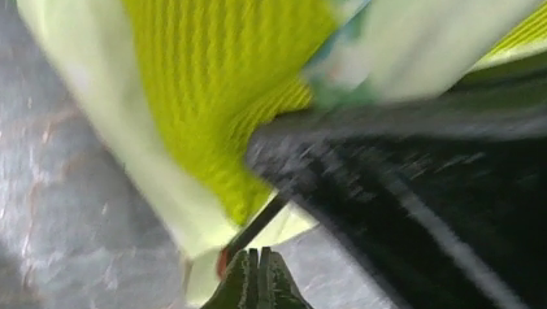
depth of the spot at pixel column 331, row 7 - 11.6 centimetres.
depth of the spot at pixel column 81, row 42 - 17.7 centimetres.
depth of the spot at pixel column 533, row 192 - 9.9 centimetres.
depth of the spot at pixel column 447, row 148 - 10.7 centimetres.
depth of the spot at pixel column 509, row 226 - 10.5 centimetres.
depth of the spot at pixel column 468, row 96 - 10.8 centimetres.
